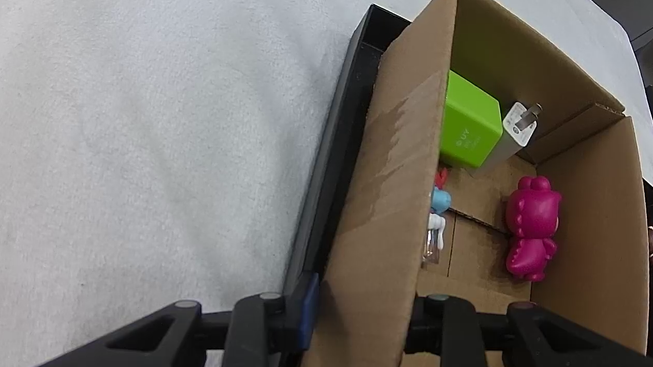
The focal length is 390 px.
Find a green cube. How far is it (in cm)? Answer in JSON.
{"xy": [470, 131], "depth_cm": 20.7}
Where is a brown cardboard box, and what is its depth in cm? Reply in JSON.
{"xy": [583, 147], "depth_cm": 24.4}
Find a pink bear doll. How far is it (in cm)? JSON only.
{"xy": [531, 215], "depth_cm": 22.2}
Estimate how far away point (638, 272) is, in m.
0.169
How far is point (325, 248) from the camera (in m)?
0.196
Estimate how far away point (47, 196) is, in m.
0.150
